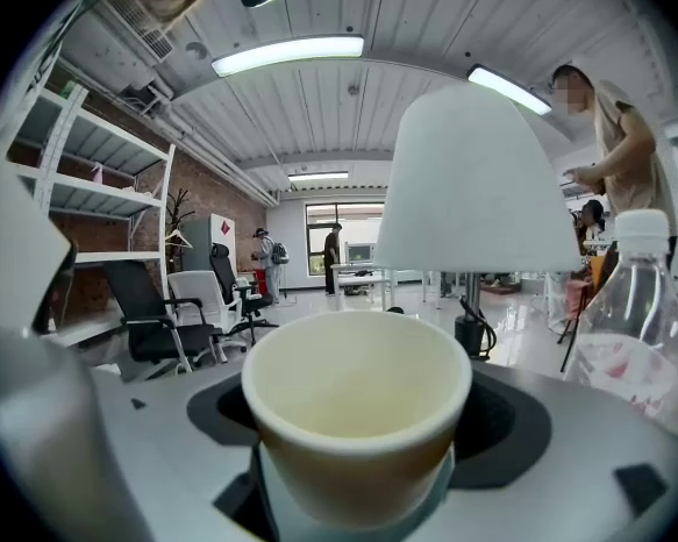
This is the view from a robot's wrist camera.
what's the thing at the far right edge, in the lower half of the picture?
it's a clear plastic bottle with a white cap.

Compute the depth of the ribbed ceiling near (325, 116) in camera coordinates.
6.8 ft.

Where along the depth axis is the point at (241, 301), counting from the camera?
5.6 ft.

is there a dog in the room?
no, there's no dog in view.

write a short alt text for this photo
fisheye view of a bright workshop-style room with people, office chairs and shelves in the background.

